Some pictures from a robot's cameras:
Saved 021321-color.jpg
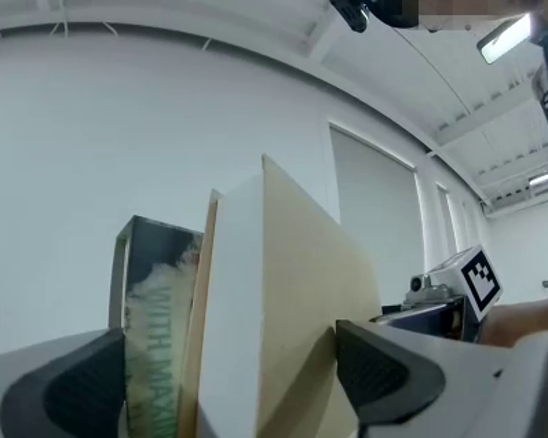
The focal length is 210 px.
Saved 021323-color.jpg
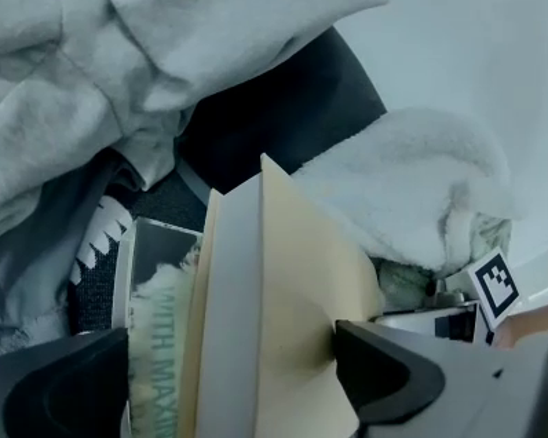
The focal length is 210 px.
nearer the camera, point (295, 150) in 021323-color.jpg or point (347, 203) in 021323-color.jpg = point (347, 203) in 021323-color.jpg
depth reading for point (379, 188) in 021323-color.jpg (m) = 0.246
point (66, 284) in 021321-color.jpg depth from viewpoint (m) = 0.553
